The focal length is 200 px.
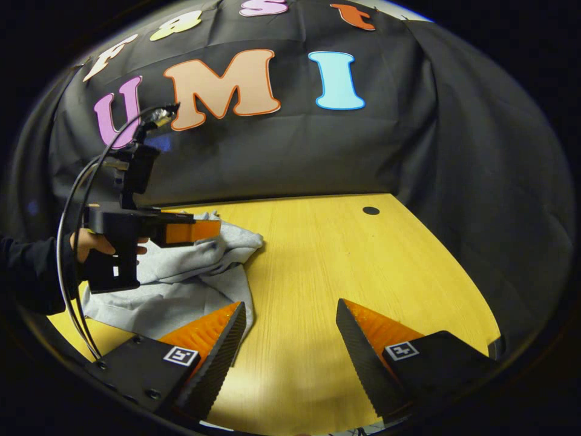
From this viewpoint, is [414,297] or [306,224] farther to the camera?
[306,224]

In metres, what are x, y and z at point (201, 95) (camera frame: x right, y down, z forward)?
(-0.286, -0.452, 0.463)

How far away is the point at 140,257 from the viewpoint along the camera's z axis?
0.345 m

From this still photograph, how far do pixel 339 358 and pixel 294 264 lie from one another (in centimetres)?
22.3

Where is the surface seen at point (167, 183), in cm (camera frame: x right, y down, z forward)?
(-46.3, -15.1, 62.3)

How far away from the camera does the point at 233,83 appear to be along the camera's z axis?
18.09 inches

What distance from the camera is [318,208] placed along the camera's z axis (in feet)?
1.965

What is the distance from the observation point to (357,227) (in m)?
0.481

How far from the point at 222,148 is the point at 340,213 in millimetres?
449

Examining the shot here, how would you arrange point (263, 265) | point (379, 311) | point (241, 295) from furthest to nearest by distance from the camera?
point (263, 265) > point (241, 295) > point (379, 311)

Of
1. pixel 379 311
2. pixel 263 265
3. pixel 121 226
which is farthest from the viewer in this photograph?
pixel 263 265

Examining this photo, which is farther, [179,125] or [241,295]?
[179,125]

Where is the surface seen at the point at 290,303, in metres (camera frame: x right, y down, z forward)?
(0.001, 0.157, 0.288)

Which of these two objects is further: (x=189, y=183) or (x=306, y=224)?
(x=189, y=183)

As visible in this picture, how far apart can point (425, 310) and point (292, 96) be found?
710mm

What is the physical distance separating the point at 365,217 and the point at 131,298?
2.048ft

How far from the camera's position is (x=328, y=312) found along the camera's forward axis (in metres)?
0.266

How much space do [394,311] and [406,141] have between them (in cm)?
66.1

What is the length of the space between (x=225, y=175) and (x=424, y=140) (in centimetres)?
78.1

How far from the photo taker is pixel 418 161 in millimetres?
614

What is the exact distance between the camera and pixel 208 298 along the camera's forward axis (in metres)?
0.286

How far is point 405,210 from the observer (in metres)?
0.555

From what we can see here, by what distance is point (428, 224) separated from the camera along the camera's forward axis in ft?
2.322
